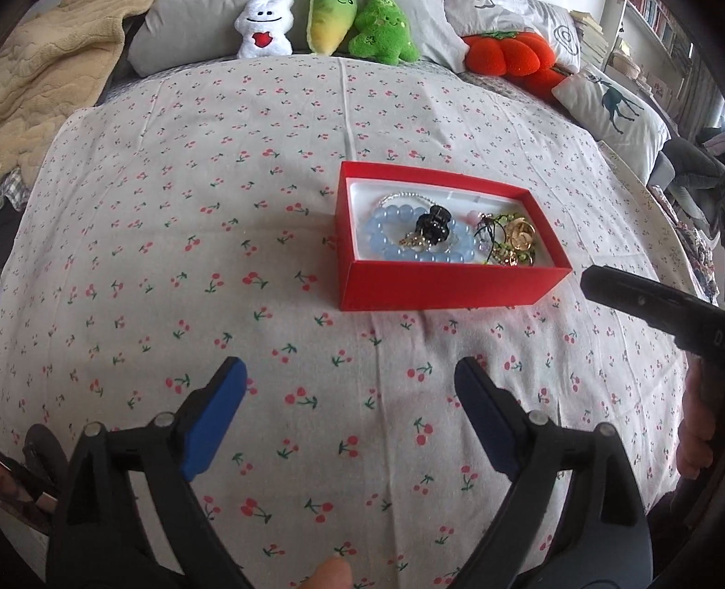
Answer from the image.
Measure the spot at pixel [222, 307] to the red box at [443, 283], straight line.
14.3cm
Give the depth of the spot at pixel [376, 499] relative to the camera.
12.9cm
How far is the red box at [443, 283] from me, looking through this camera?
17.0cm
Where along the depth axis is the spot at pixel [332, 226], counting from the camera?
22.1cm
Has the spot at pixel [222, 307] got more than 9cm of space between it and the camera? (yes/no)
yes
Would you say the spot at pixel [362, 418] sits under 30cm away from the camera? (yes/no)
yes
